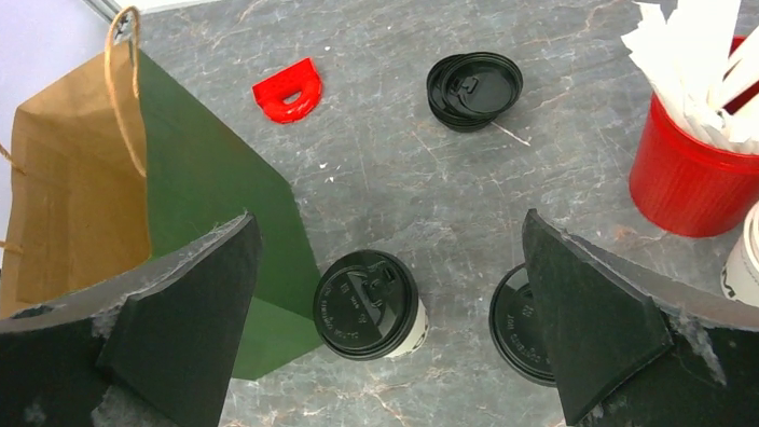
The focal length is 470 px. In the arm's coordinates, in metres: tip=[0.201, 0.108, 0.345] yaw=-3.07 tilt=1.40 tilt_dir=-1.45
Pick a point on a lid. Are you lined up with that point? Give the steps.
Lid: pixel (516, 338)
Spot straight below the gripper: (489, 340)
Gap right in the picture ≈ 0.020 m
Gap up in the picture ≈ 0.000 m
Picture right, in the arm's axes = (cos(yaw), sin(yaw)) = (cos(-3.07), sin(-3.07)) = (-0.997, -0.072)
Picture up, in the arm's axes = (-sin(yaw), cos(yaw)) = (0.072, -0.997)
Move = gap right * picture right + gap up * picture up = 0.020 * (-0.997, -0.072) + 0.000 * (0.072, -0.997) = (-0.020, -0.001) m
Target = tip + move = (0.201, 0.108) + (-0.020, -0.001) = (0.181, 0.107) m
Distance to move = sqrt((-0.020)^2 + (-0.001)^2) = 0.02002 m
Lined up (within 0.02 m)? 0.02002 >= 0.02, so no
